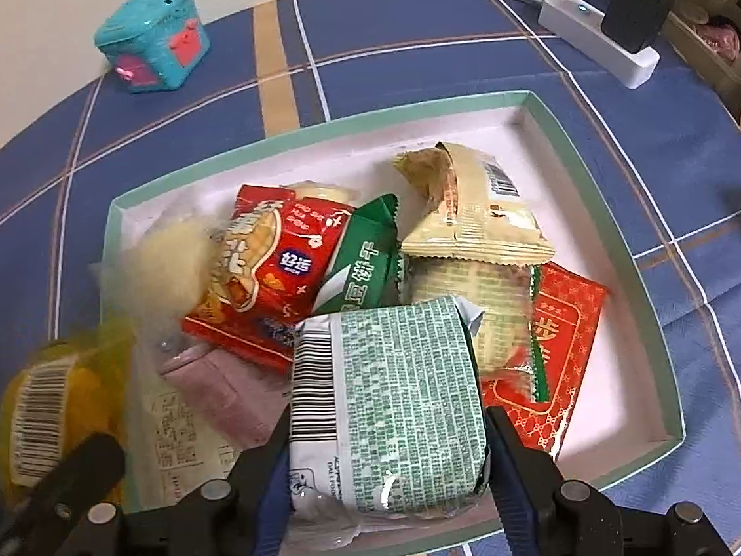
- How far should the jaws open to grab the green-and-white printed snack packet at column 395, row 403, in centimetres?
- 4.9 centimetres
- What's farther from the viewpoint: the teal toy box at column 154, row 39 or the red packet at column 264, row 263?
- The teal toy box
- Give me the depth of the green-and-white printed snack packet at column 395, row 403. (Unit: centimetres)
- 10.0 centimetres
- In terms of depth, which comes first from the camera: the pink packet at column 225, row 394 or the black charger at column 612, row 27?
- The pink packet
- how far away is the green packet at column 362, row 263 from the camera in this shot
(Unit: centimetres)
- 17.5 centimetres
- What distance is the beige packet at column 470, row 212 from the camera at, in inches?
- 6.3 inches
